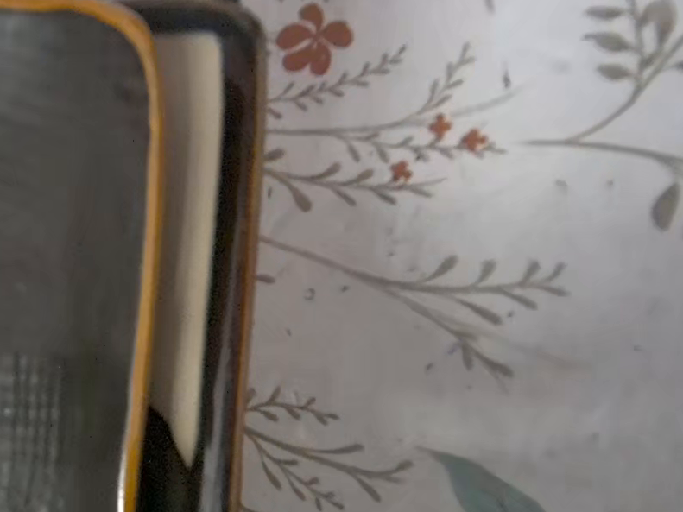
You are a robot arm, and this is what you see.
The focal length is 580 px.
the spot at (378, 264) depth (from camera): 13 cm
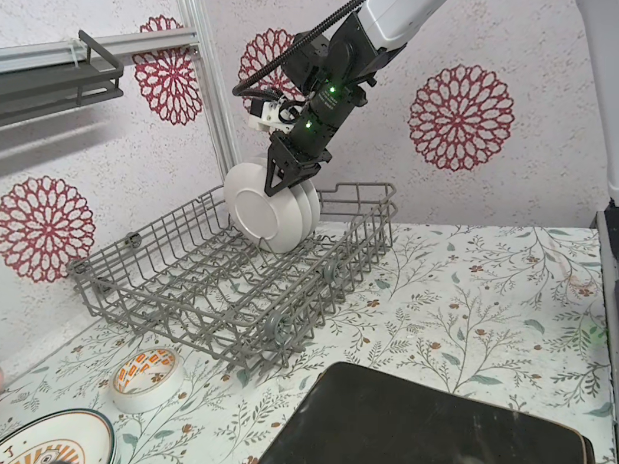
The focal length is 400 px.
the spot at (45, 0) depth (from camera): 63 cm
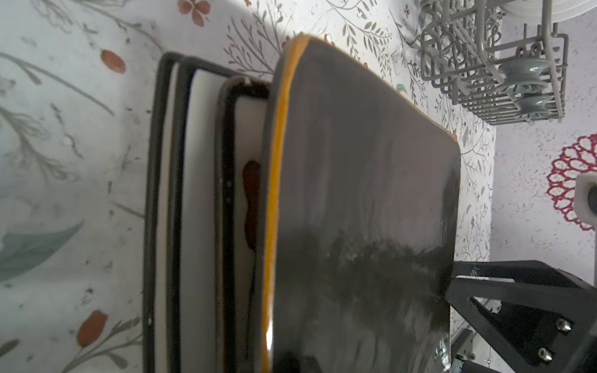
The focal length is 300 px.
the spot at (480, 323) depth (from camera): 21 cm
